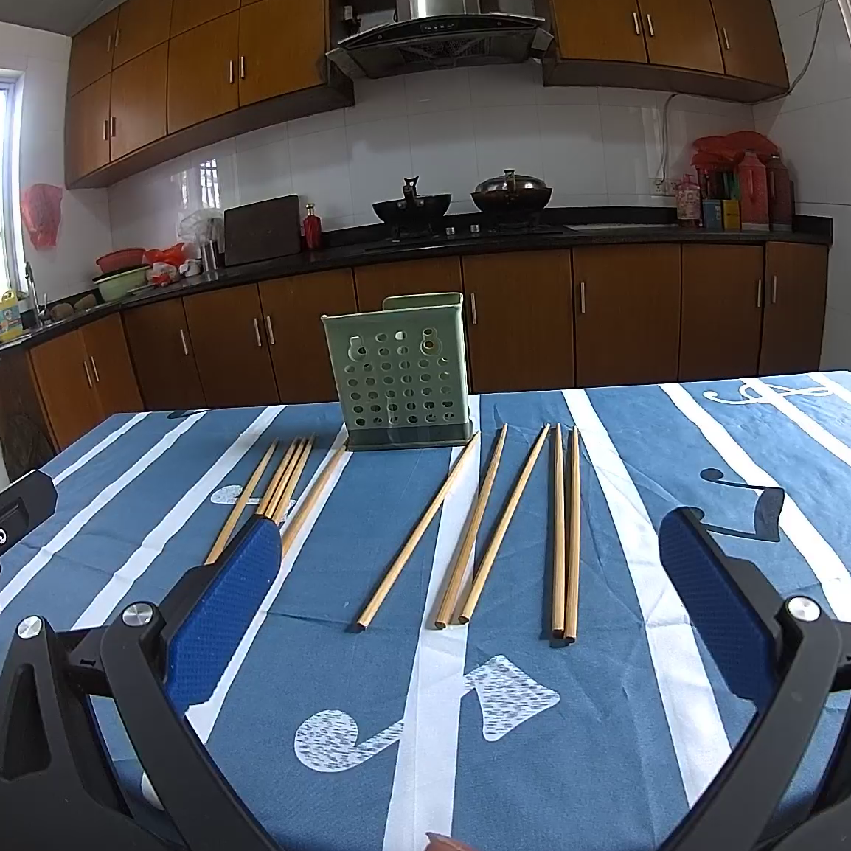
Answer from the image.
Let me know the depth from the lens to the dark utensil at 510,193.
About 160.4 cm.
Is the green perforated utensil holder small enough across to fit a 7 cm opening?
Nope
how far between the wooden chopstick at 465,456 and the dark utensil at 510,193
Roughly 142.0 cm.
